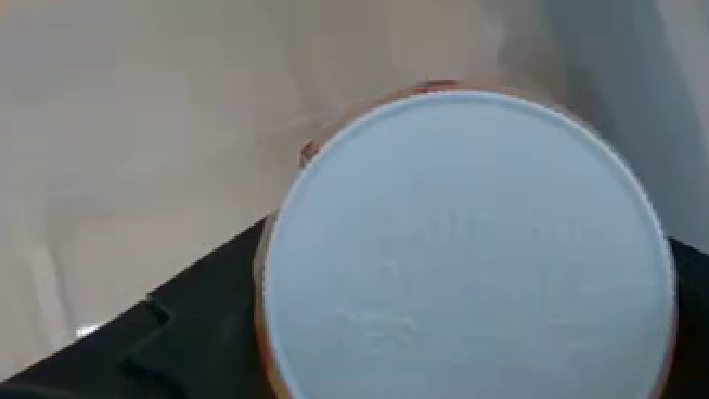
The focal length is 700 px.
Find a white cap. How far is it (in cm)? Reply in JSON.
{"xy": [471, 278], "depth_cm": 7.6}
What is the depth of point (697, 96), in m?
0.16
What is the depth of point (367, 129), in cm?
8.1
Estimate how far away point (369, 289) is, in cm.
7.6
